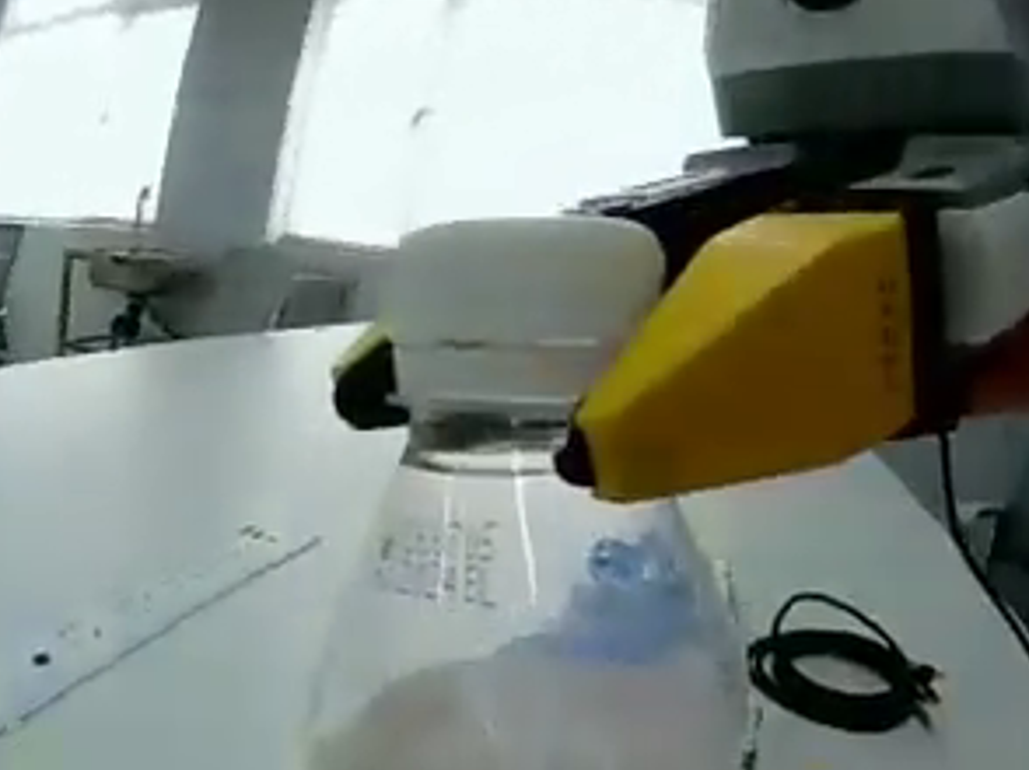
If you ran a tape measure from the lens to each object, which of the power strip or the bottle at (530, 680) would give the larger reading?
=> the power strip
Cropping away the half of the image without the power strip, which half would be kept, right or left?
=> left
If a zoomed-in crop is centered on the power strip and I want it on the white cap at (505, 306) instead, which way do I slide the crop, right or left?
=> right
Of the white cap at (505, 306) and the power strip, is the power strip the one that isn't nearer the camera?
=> yes
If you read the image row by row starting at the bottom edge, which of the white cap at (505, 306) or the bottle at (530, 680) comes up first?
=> the bottle
